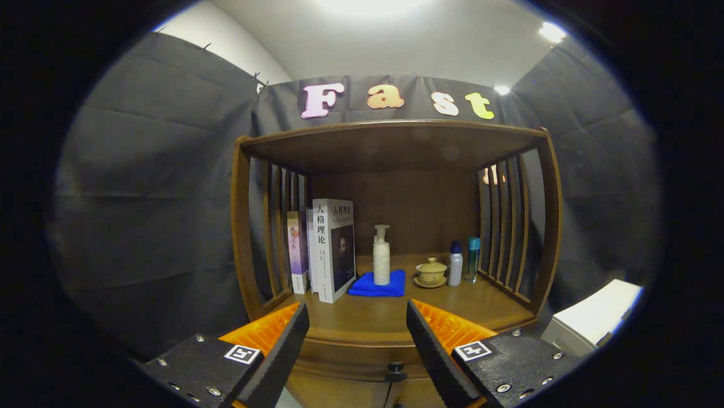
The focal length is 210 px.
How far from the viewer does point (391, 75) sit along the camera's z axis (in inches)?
43.48

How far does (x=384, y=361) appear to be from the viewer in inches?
9.75

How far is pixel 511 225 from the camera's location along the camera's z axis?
384 mm

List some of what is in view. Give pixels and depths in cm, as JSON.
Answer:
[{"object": "drawer", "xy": [355, 356], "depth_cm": 25.3}, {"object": "tall ribbed cream pump bottle", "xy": [381, 258], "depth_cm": 50.6}, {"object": "countertop", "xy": [374, 315], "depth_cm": 35.7}, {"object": "squat lidded ceramic cup", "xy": [431, 272], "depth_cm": 46.7}, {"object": "dark wooden cabinet", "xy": [240, 232], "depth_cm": 30.0}, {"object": "white cylindrical bottle", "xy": [455, 264], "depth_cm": 46.7}]

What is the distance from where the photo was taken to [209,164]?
78.1 centimetres

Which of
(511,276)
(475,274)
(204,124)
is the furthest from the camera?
(204,124)

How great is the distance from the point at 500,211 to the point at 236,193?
570 millimetres

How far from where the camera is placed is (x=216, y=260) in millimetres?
735

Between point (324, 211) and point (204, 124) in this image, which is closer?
point (324, 211)

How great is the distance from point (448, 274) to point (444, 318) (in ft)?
1.462

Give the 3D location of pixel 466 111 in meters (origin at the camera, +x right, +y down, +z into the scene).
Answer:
(0.621, -0.639, 1.013)

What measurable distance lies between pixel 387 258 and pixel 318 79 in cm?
134.1

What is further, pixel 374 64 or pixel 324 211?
pixel 374 64

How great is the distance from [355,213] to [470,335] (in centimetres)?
56.0

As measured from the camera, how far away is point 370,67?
1720 millimetres

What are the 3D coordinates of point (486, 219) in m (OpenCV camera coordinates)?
(0.364, 0.046, 0.529)

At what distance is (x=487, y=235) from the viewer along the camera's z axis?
520 mm

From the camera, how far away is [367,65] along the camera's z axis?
172.8 cm
